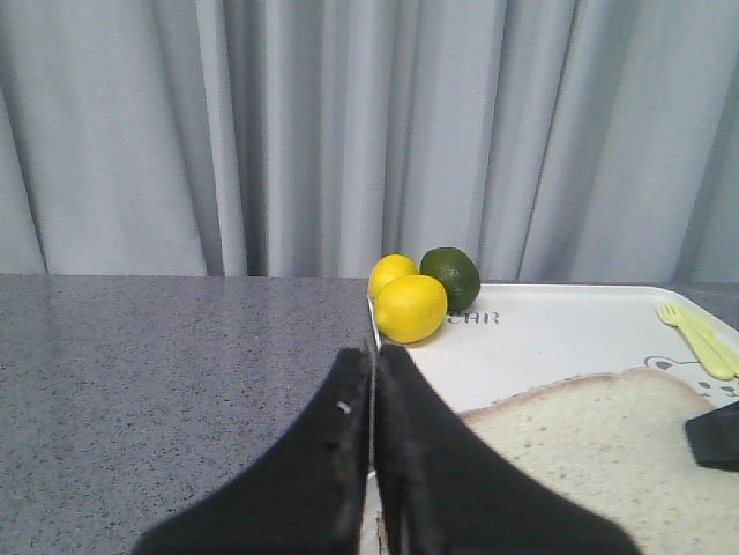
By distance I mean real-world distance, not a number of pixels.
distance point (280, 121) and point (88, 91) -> Around 8.4 inches
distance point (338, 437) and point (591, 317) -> Around 24.2 inches
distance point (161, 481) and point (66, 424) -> Around 4.3 inches
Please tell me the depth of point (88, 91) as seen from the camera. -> Around 25.3 inches
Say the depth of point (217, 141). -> Around 26.7 inches
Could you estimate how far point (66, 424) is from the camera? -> Around 17.0 inches
